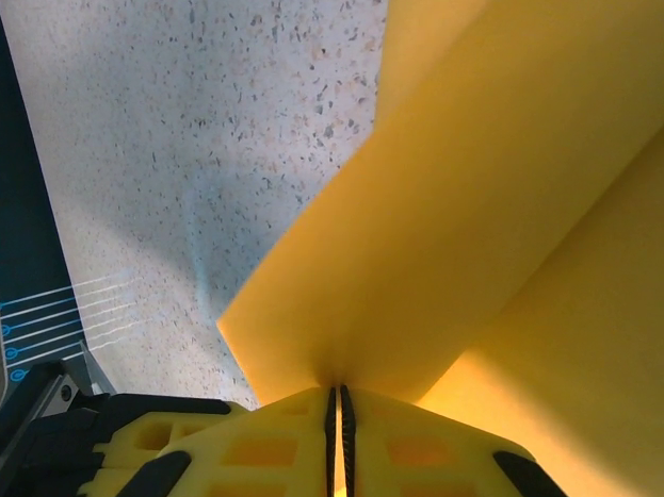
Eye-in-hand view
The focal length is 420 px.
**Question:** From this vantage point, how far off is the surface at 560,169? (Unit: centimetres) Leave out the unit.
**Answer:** 7.2

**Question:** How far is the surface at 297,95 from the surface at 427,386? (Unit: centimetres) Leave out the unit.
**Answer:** 8.9

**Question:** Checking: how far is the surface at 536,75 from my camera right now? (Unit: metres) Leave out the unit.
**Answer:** 0.070

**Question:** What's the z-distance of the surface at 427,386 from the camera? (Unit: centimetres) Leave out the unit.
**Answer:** 10.3

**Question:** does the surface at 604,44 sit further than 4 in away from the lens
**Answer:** no

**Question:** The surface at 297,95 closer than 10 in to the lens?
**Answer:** yes

